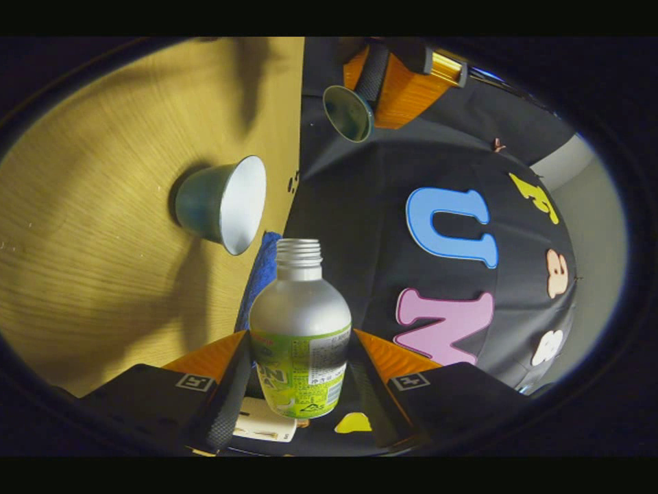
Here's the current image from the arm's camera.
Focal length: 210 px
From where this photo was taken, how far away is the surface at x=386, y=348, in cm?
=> The depth is 10.8 centimeters.
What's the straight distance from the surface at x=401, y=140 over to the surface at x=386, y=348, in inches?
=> Just about 26.5 inches.
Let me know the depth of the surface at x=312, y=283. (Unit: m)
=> Roughly 0.118 meters.
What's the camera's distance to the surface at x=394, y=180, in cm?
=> That's 60.3 centimeters.
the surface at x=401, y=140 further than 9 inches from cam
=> Yes.
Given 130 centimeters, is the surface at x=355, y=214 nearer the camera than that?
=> Yes.
